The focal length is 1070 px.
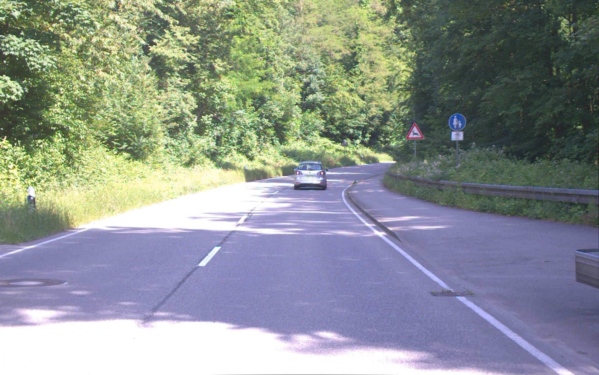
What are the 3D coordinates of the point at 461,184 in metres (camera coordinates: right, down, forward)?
(5.17, 0.03, 33.79)

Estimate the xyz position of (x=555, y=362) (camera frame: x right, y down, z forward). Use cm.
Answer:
(210, 144, 869)

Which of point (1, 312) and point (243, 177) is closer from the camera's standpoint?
point (1, 312)

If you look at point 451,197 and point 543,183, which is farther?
point 451,197

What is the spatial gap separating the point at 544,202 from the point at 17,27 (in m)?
14.7

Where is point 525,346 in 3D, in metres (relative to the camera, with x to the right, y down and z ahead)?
(2.01, 1.43, 9.46)

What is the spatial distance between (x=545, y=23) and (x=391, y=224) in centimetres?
1871

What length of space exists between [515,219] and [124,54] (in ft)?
47.1

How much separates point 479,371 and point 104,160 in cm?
3461

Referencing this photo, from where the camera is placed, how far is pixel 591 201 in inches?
953

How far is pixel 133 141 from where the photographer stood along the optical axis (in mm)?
54590

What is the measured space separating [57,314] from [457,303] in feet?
15.2

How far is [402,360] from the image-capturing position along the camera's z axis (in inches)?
341

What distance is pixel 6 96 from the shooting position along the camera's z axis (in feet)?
88.6

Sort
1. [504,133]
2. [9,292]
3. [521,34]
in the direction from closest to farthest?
[9,292], [521,34], [504,133]

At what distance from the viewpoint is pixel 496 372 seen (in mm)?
8246

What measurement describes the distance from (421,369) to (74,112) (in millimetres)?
24455

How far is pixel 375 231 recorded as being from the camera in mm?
25724

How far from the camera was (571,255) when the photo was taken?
17.9 m

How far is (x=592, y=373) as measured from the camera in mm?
8282

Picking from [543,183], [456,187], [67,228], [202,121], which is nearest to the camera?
[67,228]

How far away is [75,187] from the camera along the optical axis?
30.5 metres

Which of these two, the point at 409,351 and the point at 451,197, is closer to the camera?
the point at 409,351
